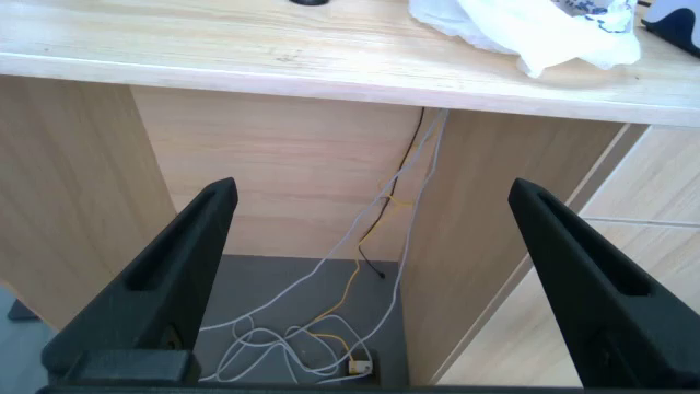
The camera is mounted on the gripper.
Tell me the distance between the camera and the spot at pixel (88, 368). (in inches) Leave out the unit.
2.5
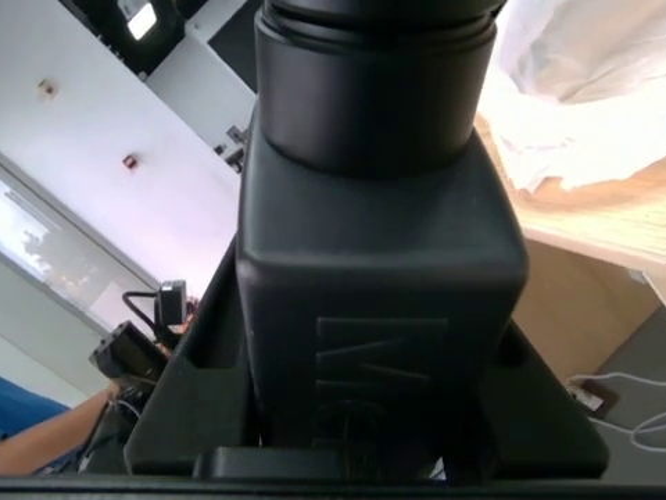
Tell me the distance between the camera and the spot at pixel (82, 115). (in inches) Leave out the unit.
128.6
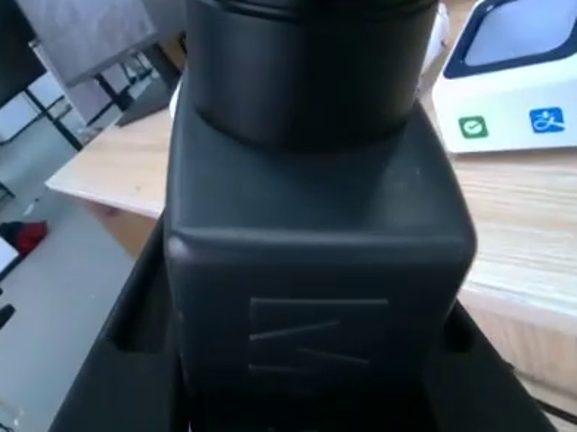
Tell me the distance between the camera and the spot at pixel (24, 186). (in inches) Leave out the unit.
161.5
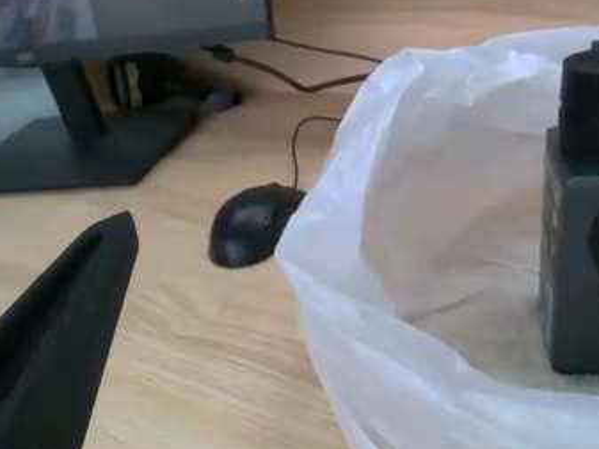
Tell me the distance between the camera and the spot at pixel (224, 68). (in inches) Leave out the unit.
27.4
